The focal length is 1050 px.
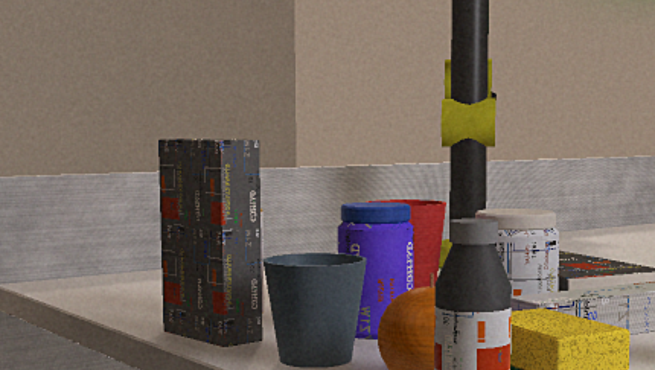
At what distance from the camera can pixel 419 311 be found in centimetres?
73.5

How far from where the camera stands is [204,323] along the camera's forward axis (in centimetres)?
92.7

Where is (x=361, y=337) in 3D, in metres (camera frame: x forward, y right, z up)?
(0.935, 0.030, -0.136)

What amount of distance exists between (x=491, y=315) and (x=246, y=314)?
337mm

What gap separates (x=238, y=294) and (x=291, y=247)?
23.69 inches

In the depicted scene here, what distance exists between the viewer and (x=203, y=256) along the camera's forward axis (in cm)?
92.4

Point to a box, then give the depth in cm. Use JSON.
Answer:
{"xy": [210, 239], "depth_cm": 91.4}

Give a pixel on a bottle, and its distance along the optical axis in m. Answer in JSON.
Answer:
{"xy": [472, 335], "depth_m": 0.631}

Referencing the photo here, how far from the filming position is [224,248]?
0.903 m

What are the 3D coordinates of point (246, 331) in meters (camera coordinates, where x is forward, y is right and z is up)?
(0.921, -0.071, -0.128)

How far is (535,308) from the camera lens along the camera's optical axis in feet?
2.930

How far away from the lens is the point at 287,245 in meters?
1.510

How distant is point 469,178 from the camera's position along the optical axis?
1362 millimetres

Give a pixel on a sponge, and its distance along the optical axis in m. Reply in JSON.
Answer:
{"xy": [567, 349], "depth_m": 0.748}

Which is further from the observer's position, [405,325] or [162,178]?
[162,178]

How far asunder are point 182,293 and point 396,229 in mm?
202

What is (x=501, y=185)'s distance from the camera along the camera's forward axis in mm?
1748

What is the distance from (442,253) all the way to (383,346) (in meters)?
0.630
